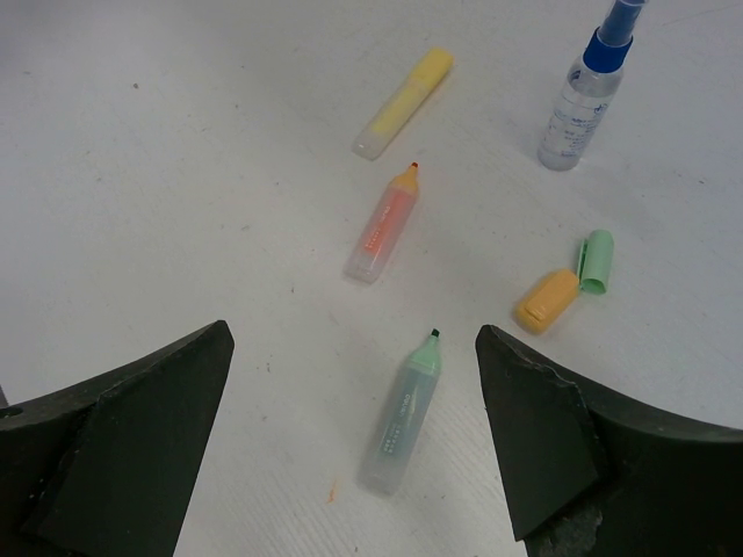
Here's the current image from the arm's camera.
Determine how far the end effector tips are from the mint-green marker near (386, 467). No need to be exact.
15cm
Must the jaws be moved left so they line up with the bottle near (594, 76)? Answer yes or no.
no
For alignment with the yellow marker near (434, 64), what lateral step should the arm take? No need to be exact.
6cm right
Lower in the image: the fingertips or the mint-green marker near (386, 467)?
the mint-green marker near (386, 467)
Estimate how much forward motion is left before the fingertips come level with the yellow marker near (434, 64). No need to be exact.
30cm
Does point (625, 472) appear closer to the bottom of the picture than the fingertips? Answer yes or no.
yes
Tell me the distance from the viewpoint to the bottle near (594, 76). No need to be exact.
27cm
